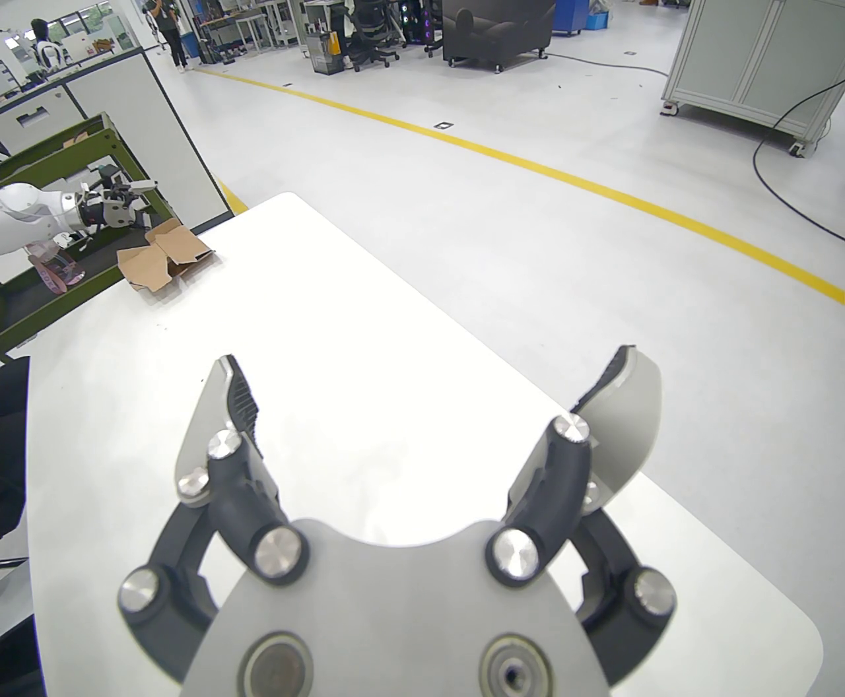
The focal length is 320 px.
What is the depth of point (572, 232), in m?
1.481
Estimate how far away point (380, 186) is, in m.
1.917
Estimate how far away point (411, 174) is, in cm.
197.2
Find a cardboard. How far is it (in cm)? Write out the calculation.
Location: (174, 250)
Edge pixels: (126, 278), (192, 233)
Size in pixels = sqrt((192 - 126)^2 + (278 - 233)^2) = 80 px
Physical size: about 13.6 cm
Depth = focal length * physical size / size in pixels = 320 * 13.6 / 80 = 54.4 cm
